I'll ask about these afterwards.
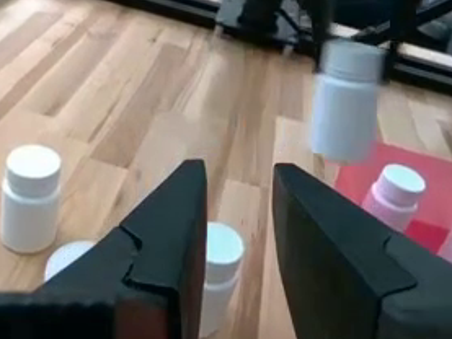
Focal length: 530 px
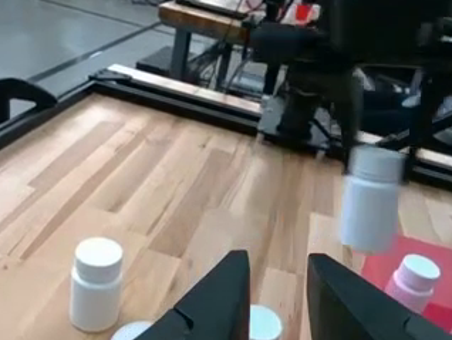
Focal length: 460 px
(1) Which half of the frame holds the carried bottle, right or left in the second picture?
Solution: Right
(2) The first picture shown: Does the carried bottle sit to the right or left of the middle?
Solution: Right
